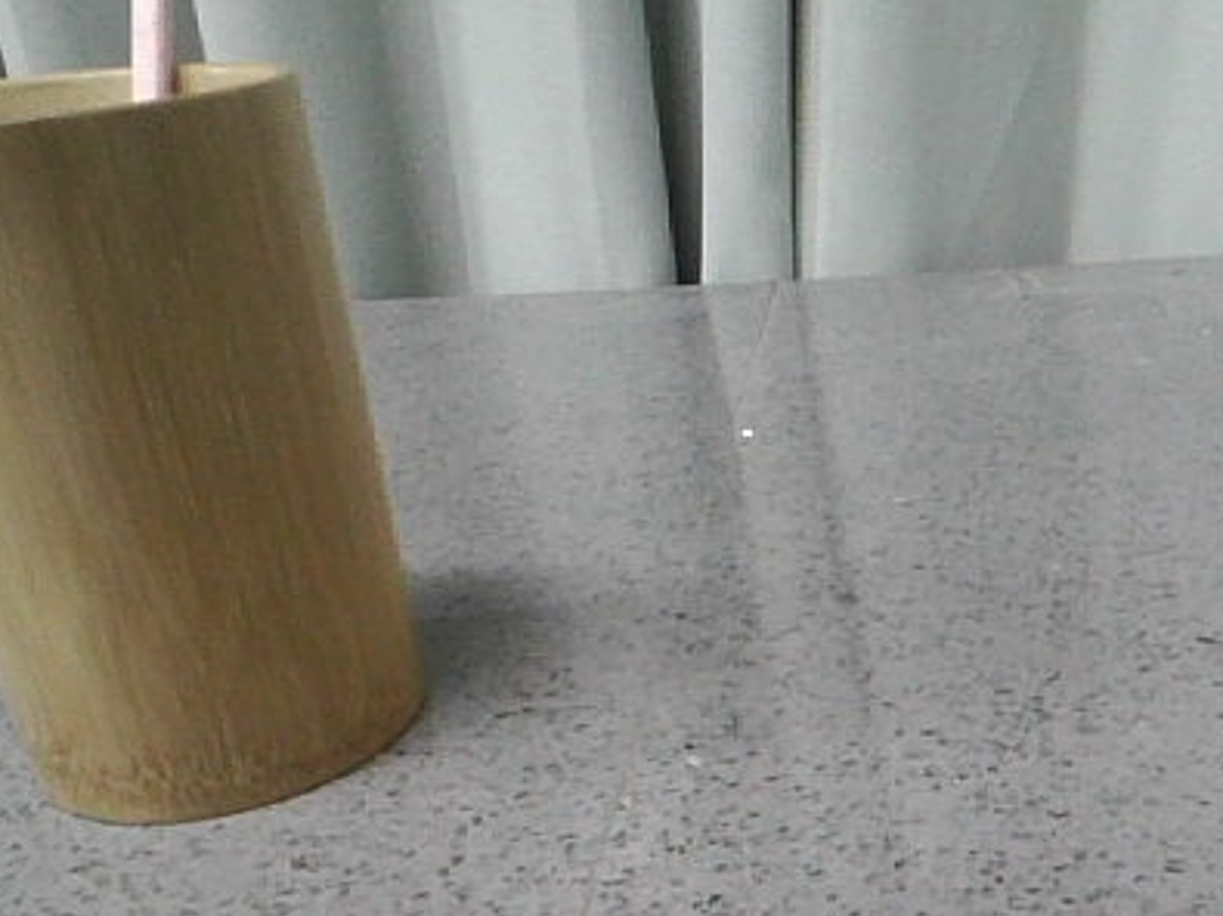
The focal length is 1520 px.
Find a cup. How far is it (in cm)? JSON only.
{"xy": [94, 276], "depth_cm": 24.8}
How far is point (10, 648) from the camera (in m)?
0.283
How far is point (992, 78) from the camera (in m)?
0.639
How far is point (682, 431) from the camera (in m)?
0.488
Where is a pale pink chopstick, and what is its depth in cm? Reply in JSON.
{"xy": [156, 60], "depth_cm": 29.5}
